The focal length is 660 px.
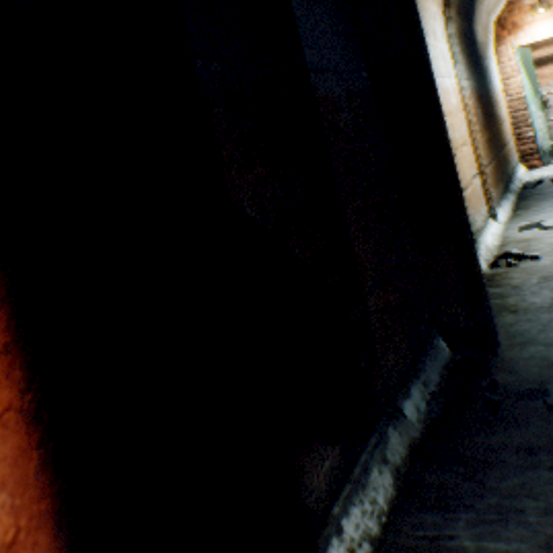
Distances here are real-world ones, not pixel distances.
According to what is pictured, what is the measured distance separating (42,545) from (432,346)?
317 cm

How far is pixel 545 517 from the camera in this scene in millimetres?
2197

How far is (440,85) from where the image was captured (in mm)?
5614

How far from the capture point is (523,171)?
11248mm

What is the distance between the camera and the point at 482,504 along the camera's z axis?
91.9 inches

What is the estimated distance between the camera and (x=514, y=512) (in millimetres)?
2251

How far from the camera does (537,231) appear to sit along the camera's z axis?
6.44m

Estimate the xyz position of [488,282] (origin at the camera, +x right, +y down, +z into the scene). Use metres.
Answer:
(1.54, 0.00, 5.04)

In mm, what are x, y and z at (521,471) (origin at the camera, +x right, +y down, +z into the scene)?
(835, 652, 2472)

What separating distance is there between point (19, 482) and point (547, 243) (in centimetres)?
589

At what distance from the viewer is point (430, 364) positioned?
3.38m

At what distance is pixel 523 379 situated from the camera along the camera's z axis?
3.23m

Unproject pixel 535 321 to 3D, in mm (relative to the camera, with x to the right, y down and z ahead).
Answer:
(1460, 220, 3961)

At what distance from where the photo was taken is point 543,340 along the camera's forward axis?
3648 millimetres
